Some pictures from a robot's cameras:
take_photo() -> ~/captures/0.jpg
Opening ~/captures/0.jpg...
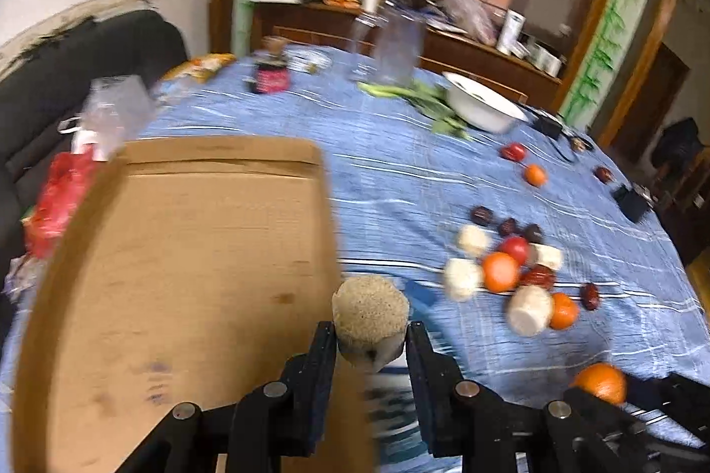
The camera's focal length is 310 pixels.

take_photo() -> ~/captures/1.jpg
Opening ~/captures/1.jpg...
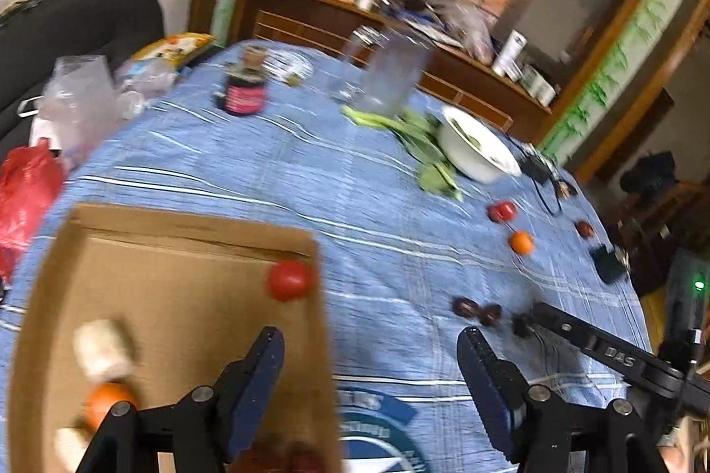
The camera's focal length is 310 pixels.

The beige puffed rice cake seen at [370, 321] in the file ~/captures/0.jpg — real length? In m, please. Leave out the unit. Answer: 0.042
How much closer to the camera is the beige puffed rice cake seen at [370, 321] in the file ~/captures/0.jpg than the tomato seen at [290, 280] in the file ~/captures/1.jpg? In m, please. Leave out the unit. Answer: 0.094
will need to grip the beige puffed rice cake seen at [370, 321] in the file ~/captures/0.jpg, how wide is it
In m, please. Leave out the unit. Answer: 0.028
